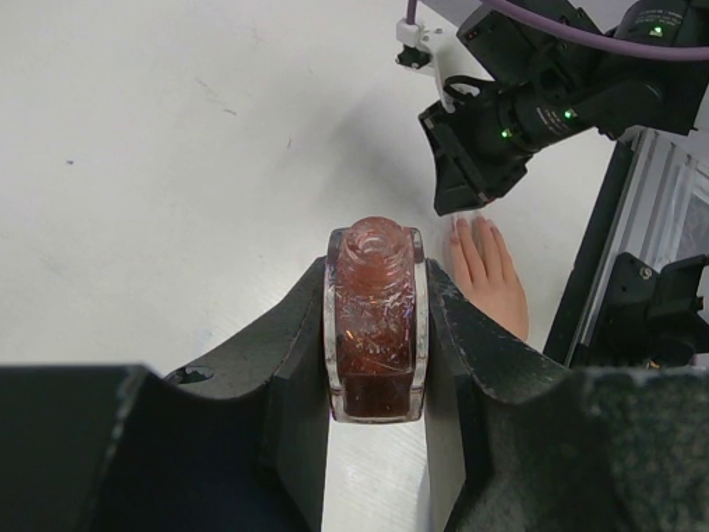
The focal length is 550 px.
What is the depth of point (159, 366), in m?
0.456
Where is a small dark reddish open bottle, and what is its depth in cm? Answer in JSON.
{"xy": [377, 314], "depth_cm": 11.1}
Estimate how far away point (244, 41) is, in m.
0.596
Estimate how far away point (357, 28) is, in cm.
65.3
